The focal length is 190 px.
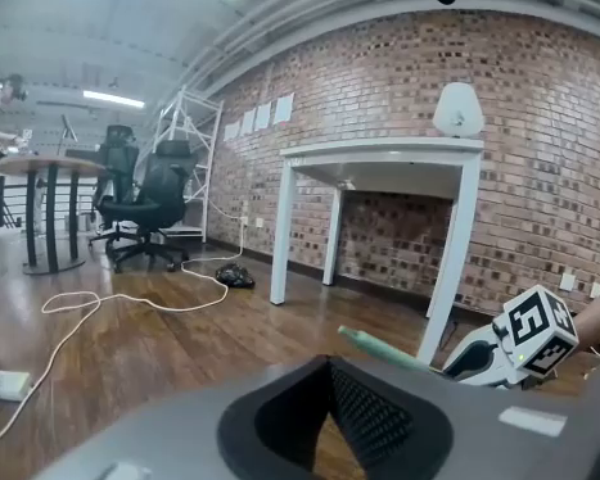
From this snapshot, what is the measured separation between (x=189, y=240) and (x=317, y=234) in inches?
76.49

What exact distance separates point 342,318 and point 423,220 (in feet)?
2.444

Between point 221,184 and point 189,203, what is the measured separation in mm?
939

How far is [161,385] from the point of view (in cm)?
37.3

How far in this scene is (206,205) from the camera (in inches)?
99.99

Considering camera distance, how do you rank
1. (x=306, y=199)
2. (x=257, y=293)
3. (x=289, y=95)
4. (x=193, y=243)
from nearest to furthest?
(x=257, y=293) < (x=306, y=199) < (x=289, y=95) < (x=193, y=243)

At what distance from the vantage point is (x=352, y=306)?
101.5cm

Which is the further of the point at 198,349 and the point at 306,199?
the point at 306,199

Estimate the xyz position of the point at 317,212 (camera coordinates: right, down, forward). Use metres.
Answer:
(0.135, -0.213, 1.476)

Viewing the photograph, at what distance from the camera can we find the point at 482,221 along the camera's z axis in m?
0.798

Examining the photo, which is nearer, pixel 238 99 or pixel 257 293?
pixel 257 293

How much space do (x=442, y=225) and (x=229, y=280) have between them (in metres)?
1.298

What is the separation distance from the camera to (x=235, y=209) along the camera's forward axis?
214.4 centimetres

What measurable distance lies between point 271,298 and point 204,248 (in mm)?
1603

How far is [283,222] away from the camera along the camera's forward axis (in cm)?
92.1

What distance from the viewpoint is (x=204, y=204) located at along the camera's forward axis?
253.5cm

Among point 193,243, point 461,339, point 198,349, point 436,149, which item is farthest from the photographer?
point 193,243

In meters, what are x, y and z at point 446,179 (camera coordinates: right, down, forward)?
(0.546, -0.248, 0.605)

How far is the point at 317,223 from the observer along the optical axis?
1476 millimetres

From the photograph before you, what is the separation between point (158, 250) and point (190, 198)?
1225mm

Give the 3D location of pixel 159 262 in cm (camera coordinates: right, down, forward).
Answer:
(-115.3, 16.0, 143.4)

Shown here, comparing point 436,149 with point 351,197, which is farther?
point 351,197

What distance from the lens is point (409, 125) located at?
3.431ft
